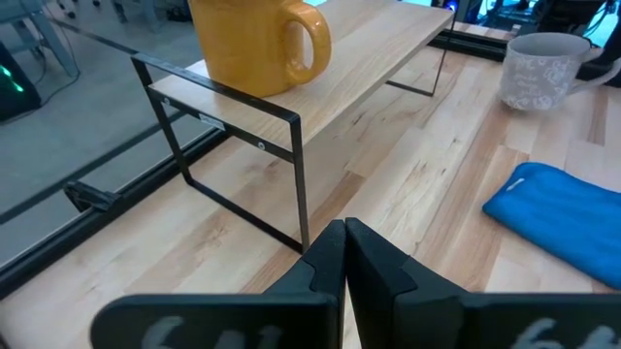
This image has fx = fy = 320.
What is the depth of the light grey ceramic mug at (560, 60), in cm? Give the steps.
Actual span ≈ 11.4 cm
Opposite edges: (560, 33), (560, 102)
Apparent span = 102 - 33 = 69 px
Distance from the camera = focal length · actual span / apparent span = 320 · 11.4 / 69 = 52.9 cm
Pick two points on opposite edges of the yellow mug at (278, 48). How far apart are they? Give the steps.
Actual span ≈ 11.7 cm
Opposite edges: (202, 48), (330, 48)
Apparent span = 330 - 202 = 128 px
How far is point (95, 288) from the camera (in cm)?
32.9
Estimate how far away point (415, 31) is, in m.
0.421
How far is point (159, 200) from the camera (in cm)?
41.5
